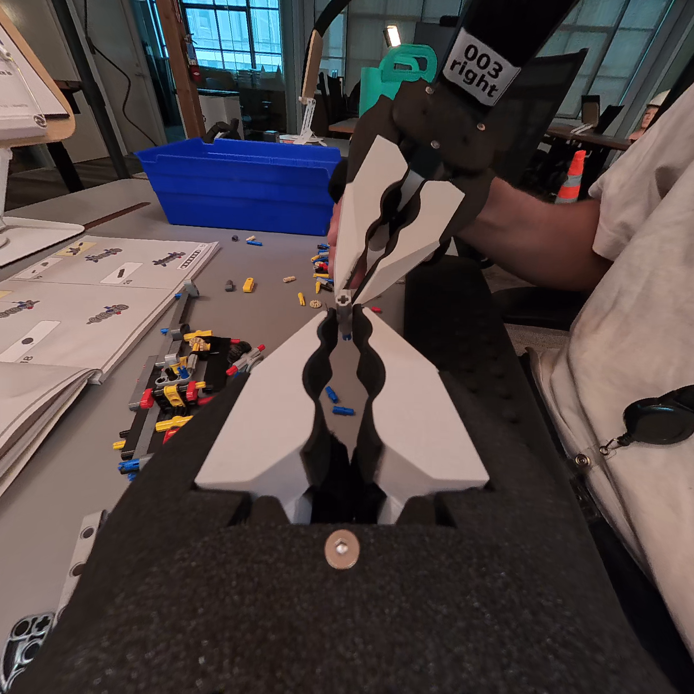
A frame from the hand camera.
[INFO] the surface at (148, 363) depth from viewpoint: 238mm
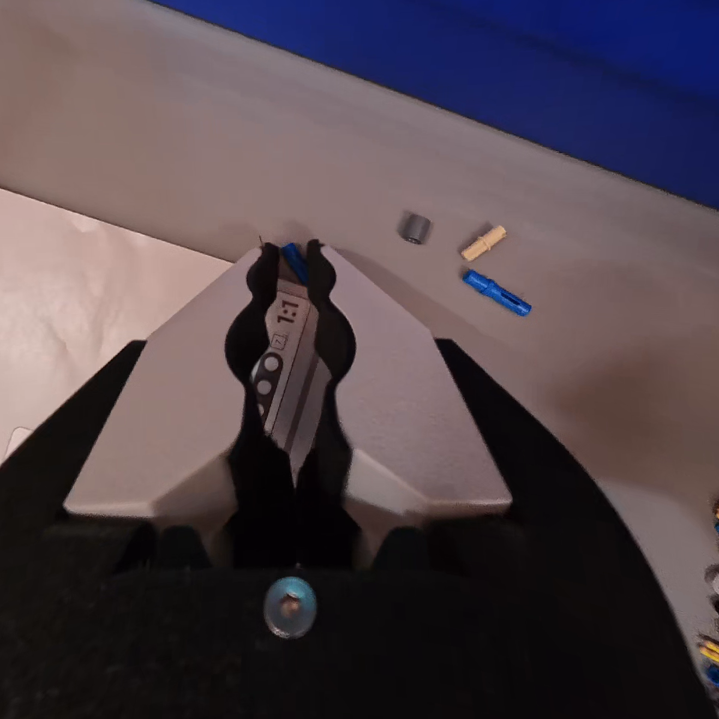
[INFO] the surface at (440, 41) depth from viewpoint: 113mm
